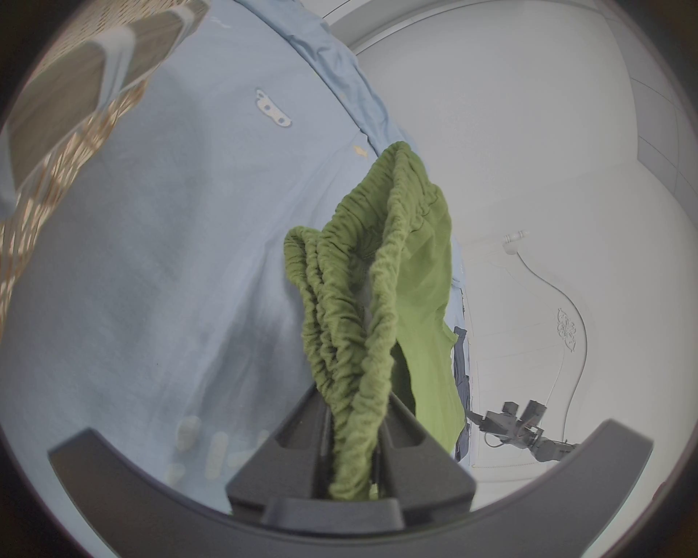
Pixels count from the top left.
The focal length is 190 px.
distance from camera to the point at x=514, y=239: 101 cm
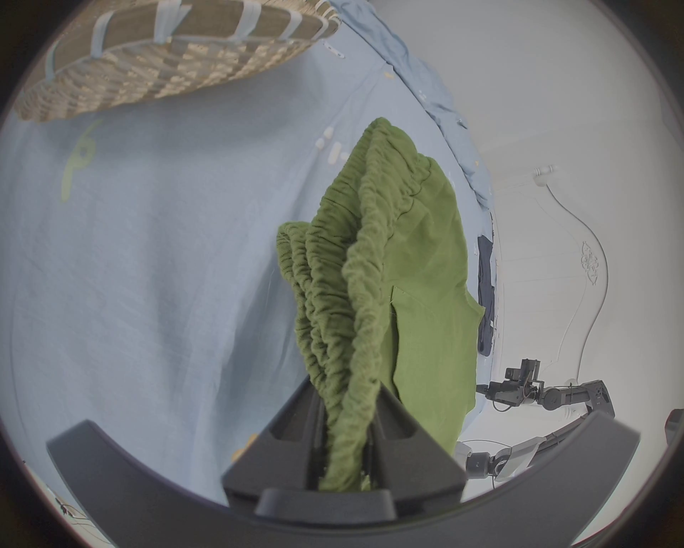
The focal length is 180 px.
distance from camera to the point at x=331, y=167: 15 cm
